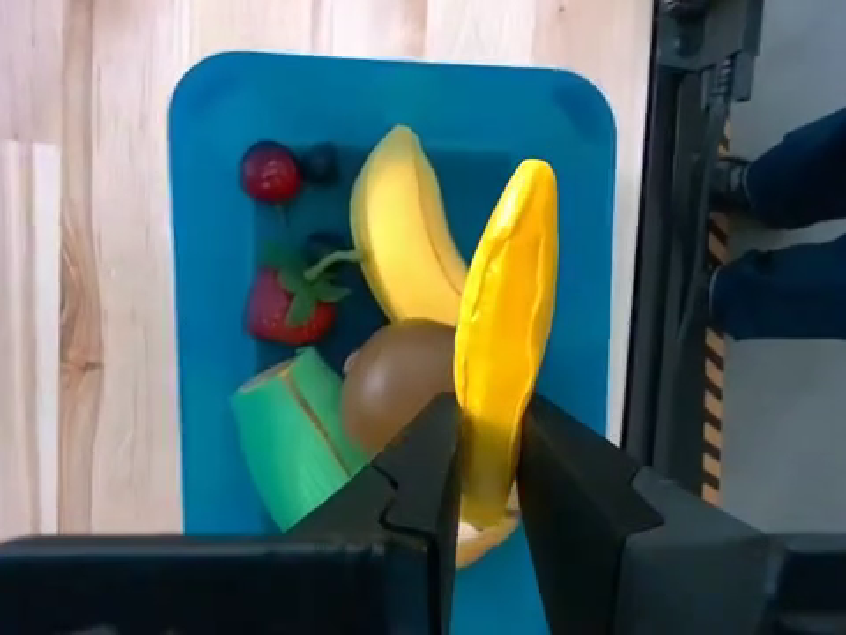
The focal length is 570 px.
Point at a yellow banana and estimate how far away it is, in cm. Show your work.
Position in the image: (504, 320)
Edge pixels: (457, 332), (543, 351)
Apparent span = sqrt((543 - 457)^2 + (351 - 332)^2) = 88 px
Real span: about 1.5 cm
Depth = focal length * real span / apparent span = 570 * 1.5 / 88 = 9.7 cm
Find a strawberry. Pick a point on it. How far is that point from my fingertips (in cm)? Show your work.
Where the fingertips would meet: at (497, 422), depth: about 11.0 cm
Strawberry: at (293, 297), depth: about 19.3 cm
Forward = object depth - fingertip depth = 19.3 - 11.0 = 8.3 cm
Right of the fingertips: about -6.1 cm
Down from the fingertips: about -2.8 cm
Total distance = sqrt(forward^2 + right^2 + down^2) = sqrt(8.3^2 + (-6.1)^2 + (-2.8)^2) = 10.7 cm
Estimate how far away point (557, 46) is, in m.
0.23
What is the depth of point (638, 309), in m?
0.25
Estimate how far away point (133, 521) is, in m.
0.22
